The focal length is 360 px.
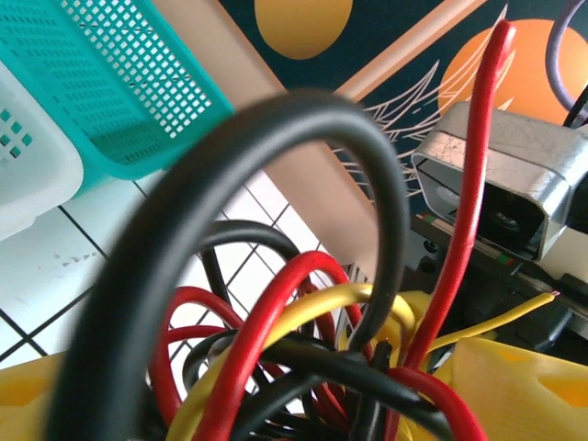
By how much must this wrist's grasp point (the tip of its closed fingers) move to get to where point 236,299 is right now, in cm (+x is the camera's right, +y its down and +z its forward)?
(-7.3, 6.4, 37.3)

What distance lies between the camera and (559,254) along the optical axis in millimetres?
129

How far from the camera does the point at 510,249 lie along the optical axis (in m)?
0.124

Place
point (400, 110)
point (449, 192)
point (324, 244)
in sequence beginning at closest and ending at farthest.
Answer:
point (449, 192), point (400, 110), point (324, 244)

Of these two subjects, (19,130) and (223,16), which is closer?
(19,130)

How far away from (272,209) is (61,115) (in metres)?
0.417

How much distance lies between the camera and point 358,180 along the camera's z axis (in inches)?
29.14

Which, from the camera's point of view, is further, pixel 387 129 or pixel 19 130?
pixel 387 129

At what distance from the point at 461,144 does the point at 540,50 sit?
63.7 centimetres

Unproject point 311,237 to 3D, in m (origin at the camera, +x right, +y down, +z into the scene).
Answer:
(0.039, 0.029, 0.721)

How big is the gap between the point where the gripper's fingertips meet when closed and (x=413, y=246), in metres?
0.087

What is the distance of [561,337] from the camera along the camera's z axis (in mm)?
140

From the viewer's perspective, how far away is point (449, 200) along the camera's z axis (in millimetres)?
121

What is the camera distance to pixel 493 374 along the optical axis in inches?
2.95

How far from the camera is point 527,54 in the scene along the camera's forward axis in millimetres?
579

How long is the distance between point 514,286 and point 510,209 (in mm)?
48

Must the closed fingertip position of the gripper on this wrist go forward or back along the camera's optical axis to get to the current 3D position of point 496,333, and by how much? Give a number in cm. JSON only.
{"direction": "forward", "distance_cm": 3.3}

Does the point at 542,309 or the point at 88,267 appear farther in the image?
the point at 88,267

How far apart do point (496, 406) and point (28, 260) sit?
34.7 centimetres

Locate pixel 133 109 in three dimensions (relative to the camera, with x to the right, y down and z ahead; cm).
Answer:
(-21.6, -15.3, 49.1)

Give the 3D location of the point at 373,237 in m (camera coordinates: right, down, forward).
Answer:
(0.174, 0.032, 0.780)

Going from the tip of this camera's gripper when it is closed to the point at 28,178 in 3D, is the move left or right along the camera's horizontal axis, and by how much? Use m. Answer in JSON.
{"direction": "left", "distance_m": 0.187}

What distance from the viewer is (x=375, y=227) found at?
771 millimetres

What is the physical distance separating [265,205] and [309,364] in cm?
58.7

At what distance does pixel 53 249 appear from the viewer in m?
0.322

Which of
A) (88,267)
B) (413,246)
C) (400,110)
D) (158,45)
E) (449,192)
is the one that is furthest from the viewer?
(400,110)
